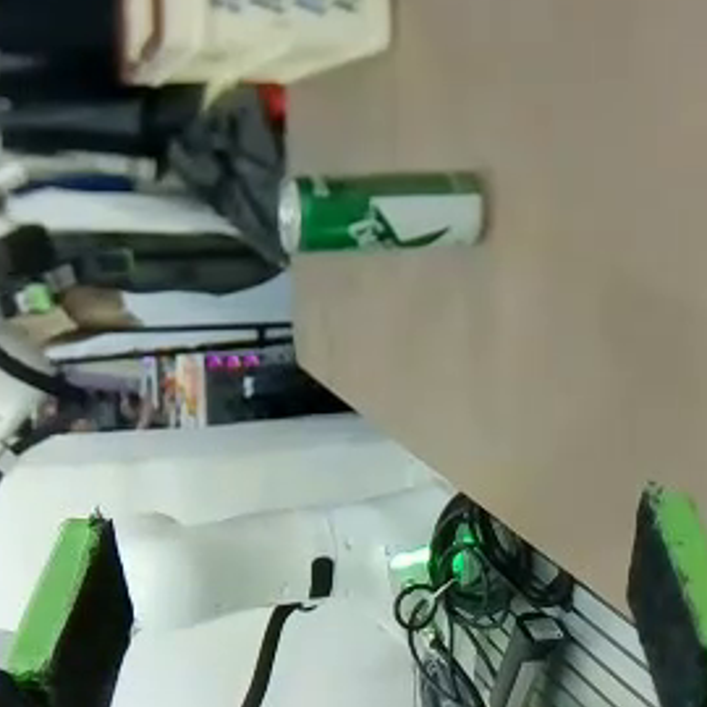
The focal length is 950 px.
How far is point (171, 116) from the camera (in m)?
2.006
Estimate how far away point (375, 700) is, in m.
1.724
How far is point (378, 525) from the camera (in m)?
1.017
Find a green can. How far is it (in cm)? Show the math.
Location: (362, 210)
Endpoints: (278, 215), (482, 209)
Apparent size = √((482 − 278)² + (215 − 209)²) = 204 px
Actual size ≈ 14.0 cm
Distance from the camera = focal length × actual size ÷ apparent size = 950 × 14.0 ÷ 204 = 65.2 cm
